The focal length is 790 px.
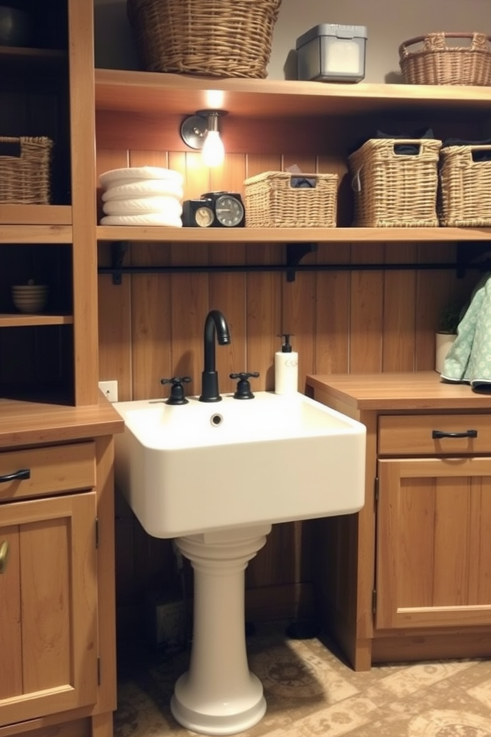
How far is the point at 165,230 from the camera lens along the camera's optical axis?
216 cm

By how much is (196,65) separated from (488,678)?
1967mm

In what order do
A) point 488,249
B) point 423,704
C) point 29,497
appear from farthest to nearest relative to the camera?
1. point 488,249
2. point 423,704
3. point 29,497

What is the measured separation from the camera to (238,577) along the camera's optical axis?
2184 millimetres

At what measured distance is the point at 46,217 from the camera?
6.59 ft

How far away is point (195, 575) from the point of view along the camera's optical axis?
2207mm

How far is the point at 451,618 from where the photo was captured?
2.38 metres

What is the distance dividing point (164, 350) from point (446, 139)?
48.1 inches

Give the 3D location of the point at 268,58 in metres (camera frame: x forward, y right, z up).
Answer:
(2.23, 0.07, 0.89)

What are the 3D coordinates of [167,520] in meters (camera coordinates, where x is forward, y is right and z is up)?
(1.83, -0.18, -0.35)

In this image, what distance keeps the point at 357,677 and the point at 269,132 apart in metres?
1.71

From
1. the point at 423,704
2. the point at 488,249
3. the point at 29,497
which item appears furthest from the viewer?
the point at 488,249

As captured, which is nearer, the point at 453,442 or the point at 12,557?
the point at 12,557

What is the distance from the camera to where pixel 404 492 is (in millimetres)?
2325

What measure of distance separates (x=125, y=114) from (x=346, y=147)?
733mm

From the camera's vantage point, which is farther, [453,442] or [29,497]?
[453,442]

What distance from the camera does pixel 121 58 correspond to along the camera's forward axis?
2384 mm

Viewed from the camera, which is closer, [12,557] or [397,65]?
[12,557]

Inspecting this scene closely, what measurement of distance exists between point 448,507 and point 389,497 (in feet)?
0.60

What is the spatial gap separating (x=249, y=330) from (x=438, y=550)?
90 cm

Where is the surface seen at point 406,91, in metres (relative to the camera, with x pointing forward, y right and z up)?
(2.29, 0.47, 0.81)

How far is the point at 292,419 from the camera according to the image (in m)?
2.44

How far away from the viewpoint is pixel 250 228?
88.3 inches
